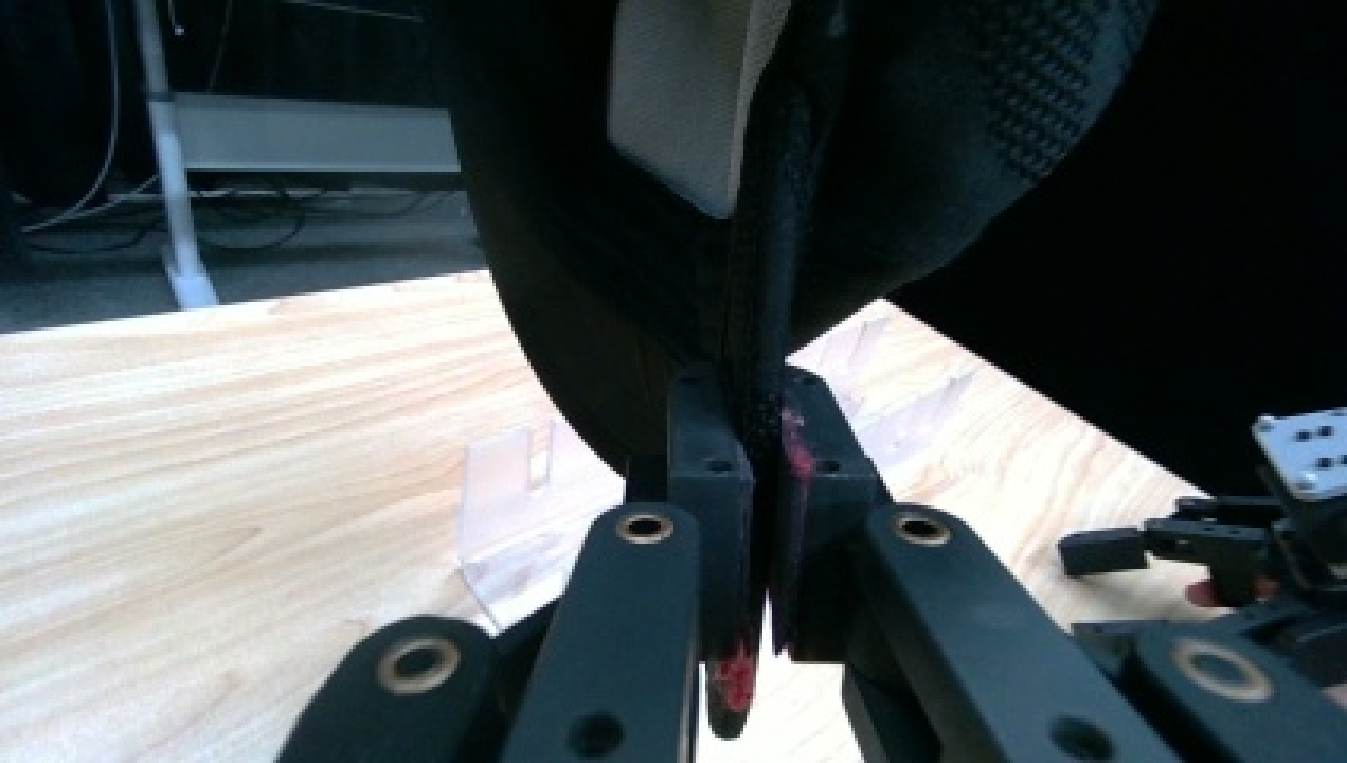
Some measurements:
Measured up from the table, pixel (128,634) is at 0 millimeters.
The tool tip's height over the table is 176 millimeters.
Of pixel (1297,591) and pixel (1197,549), pixel (1197,549) is lower.
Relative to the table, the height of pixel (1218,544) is 60 millimeters.
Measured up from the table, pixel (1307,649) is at 66 millimeters.
